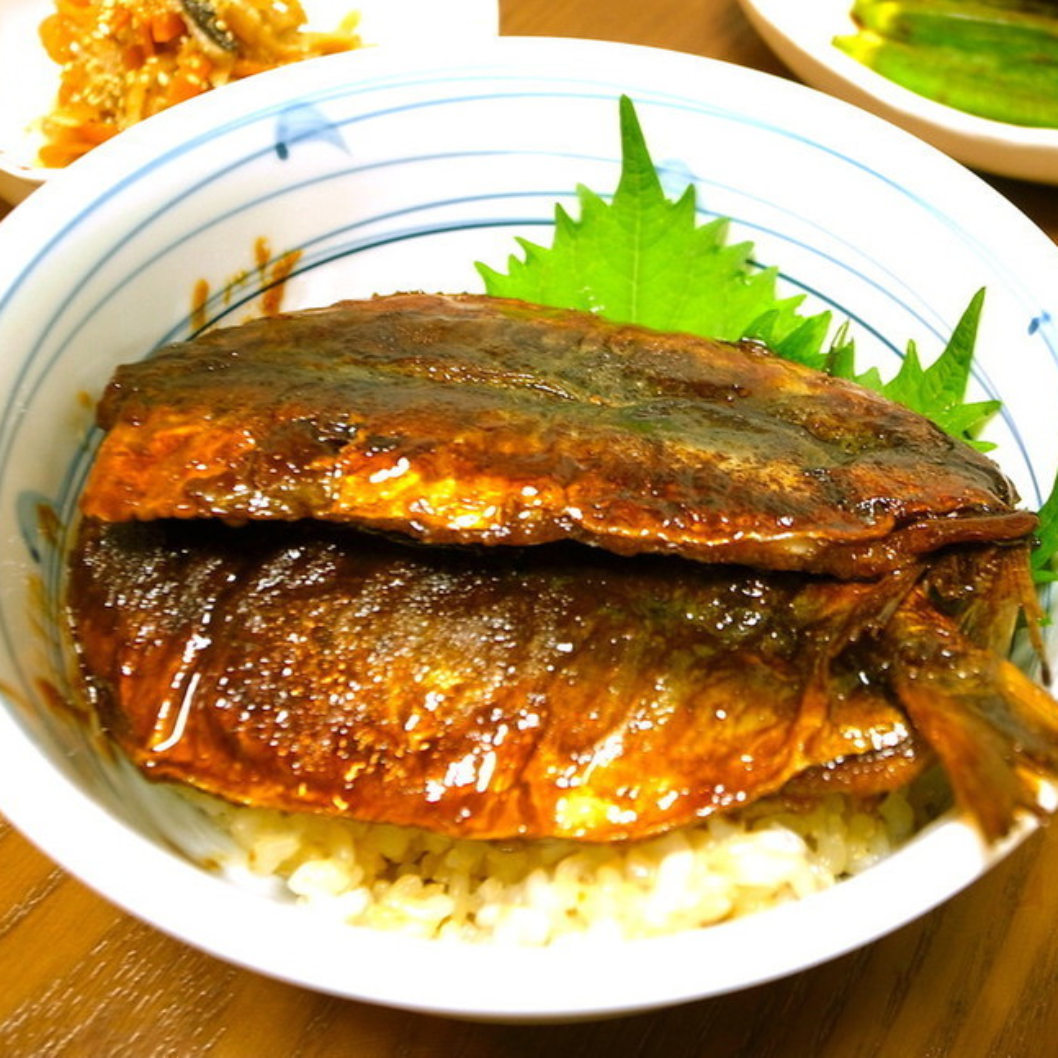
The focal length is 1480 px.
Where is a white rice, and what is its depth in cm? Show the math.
Location: (566, 869)
Edge pixels: (223, 864), (910, 834)
Size in pixels = √((910 - 223)² + (864 - 834)²) = 688 px
Physical size ≈ 9.2 cm
Depth = focal length · physical size / size in pixels = 1480 · 9.2 / 688 = 19.8 cm
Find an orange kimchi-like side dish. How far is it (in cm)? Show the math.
Location: (162, 41)
Edge pixels: (61, 74), (355, 15)
Size in pixels = √((355 - 61)² + (74 - 15)²) = 300 px
Physical size ≈ 6.4 cm
Depth = focal length · physical size / size in pixels = 1480 · 6.4 / 300 = 31.6 cm
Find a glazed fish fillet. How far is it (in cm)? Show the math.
Location: (533, 439)
Edge pixels: (102, 399), (1004, 478)
Size in pixels = √((1004 - 102)² + (478 - 399)²) = 905 px
Physical size ≈ 11.7 cm
Depth = focal length · physical size / size in pixels = 1480 · 11.7 / 905 = 19.1 cm
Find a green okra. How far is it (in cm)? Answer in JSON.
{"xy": [1021, 36], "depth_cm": 36.6}
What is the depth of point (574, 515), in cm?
18.3
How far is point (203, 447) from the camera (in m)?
0.186
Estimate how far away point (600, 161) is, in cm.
25.5
